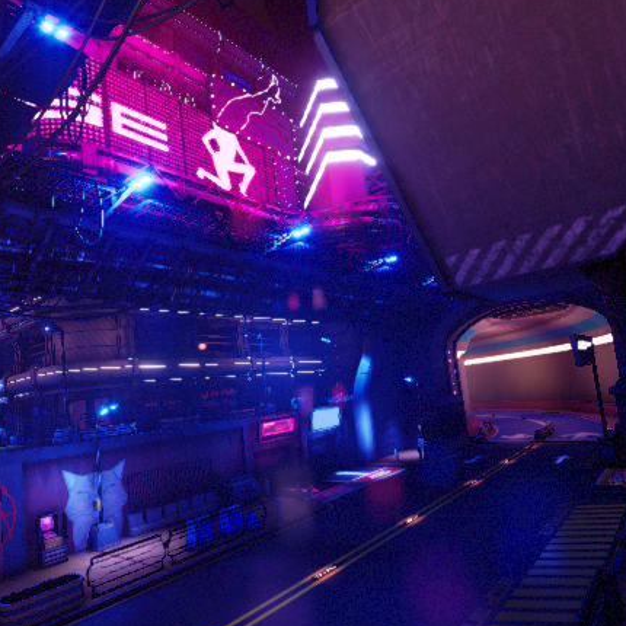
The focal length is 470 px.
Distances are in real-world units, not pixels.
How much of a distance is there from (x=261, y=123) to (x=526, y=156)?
38748mm

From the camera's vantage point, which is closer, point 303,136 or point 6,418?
point 6,418

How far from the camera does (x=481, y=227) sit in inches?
310

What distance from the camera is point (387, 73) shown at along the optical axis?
6901 mm

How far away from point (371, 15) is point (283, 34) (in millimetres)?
62553

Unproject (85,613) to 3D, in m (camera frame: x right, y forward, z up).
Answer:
(-6.90, 13.52, -9.11)

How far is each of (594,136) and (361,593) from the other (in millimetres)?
12708

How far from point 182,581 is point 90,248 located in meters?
12.1

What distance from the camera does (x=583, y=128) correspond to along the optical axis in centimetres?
642

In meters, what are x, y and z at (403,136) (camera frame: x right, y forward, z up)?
(1.40, 7.39, 2.71)

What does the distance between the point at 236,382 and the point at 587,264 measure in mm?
30866

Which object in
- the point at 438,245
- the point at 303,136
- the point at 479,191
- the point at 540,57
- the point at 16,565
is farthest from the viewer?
the point at 303,136

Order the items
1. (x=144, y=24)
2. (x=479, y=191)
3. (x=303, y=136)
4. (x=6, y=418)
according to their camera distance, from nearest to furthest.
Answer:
(x=479, y=191) < (x=6, y=418) < (x=144, y=24) < (x=303, y=136)

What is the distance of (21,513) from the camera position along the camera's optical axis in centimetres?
1812

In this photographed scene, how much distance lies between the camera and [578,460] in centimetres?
2827

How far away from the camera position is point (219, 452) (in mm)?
26494

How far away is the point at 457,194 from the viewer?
25.1 feet

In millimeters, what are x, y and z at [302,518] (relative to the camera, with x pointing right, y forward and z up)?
(-531, 21425, -9774)

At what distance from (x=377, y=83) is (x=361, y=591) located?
42.9 ft

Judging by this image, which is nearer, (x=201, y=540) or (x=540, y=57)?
(x=540, y=57)

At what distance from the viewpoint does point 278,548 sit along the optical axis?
17.9 m

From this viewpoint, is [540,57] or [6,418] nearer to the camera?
[540,57]

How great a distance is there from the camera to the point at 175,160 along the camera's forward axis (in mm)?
33727
